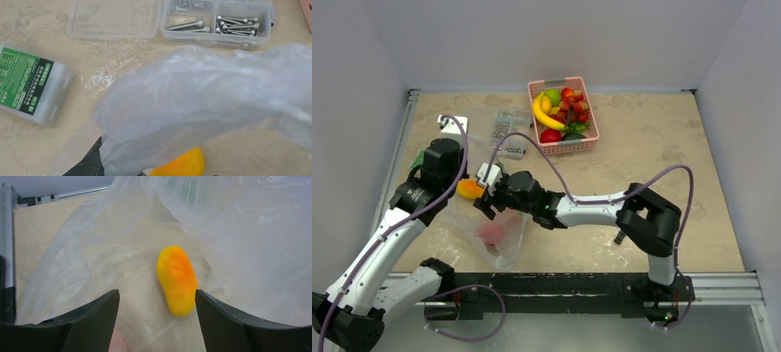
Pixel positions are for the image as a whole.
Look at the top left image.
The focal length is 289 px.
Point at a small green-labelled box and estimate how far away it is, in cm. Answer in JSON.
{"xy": [26, 84], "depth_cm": 37.4}
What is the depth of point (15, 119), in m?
0.411
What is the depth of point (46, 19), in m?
0.443
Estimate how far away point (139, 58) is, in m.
0.404
